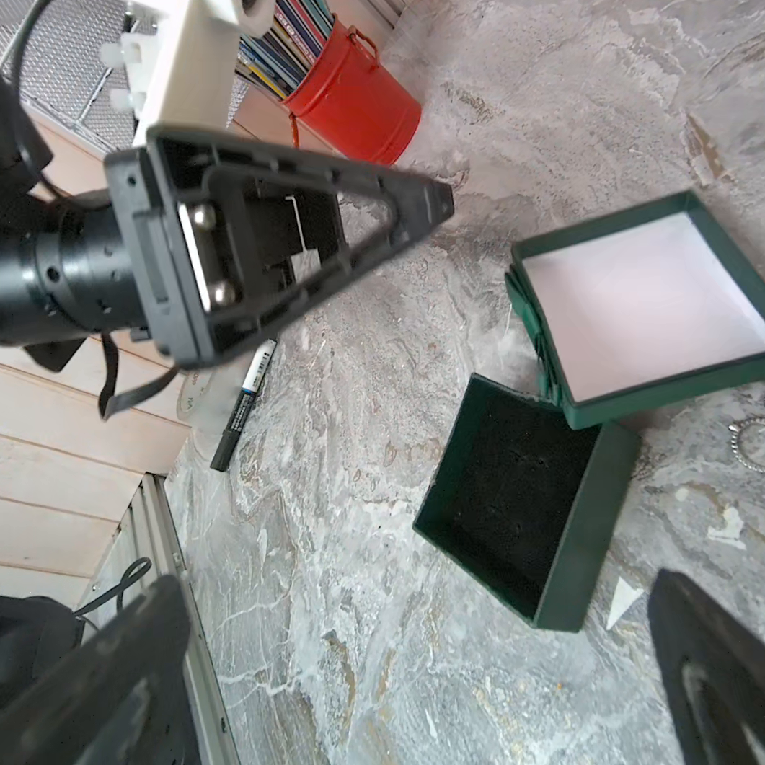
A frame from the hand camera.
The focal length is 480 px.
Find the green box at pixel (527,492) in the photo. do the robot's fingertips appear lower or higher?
In the photo, the robot's fingertips appear lower than the green box at pixel (527,492).
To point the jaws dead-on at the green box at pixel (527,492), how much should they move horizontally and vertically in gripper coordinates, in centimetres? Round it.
Go 5 centimeters right and 8 centimeters down.
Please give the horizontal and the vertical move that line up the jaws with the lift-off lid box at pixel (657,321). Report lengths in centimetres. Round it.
Approximately 9 centimeters right and 0 centimeters up.
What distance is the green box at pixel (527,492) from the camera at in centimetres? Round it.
Somewhere near 23 centimeters.
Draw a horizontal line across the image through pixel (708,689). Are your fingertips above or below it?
The fingertips appear above pixel (708,689) in the image.
